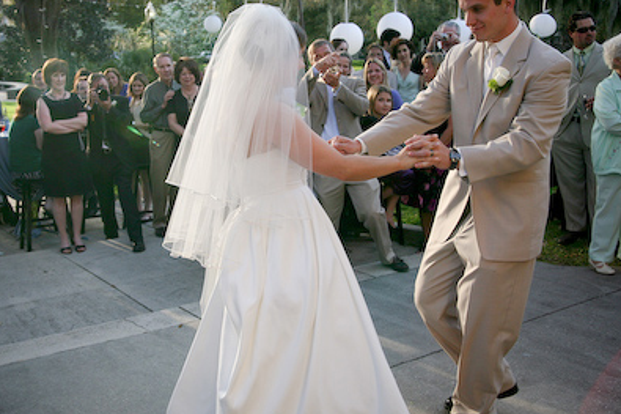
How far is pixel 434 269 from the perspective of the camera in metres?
3.25

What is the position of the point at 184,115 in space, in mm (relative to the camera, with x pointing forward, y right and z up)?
(7101, -1460, 1055)

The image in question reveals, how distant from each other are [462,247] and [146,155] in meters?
5.89

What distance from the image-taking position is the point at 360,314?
9.05 ft

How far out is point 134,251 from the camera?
262 inches

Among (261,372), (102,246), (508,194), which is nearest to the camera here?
(261,372)

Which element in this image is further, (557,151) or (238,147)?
(557,151)

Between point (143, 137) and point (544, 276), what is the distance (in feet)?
16.9

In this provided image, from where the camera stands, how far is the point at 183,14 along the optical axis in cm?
3132

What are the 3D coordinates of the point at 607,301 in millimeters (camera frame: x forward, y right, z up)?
(5092, 2324, -740)

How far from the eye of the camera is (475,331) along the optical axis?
3044 mm

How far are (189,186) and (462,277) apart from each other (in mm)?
1402

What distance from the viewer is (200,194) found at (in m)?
2.90

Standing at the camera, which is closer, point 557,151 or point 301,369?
point 301,369

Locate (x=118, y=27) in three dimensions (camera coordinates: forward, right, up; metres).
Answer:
(33.14, -10.48, 9.78)

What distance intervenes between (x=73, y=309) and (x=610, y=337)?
13.2ft

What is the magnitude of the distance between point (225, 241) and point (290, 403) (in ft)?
2.41

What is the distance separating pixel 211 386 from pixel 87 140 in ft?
17.5

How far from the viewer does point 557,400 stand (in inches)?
139

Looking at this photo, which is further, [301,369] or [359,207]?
[359,207]

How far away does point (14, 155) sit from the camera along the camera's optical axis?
692cm

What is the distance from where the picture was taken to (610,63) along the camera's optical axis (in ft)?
19.0

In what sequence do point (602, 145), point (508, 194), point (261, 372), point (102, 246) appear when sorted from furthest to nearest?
point (102, 246), point (602, 145), point (508, 194), point (261, 372)
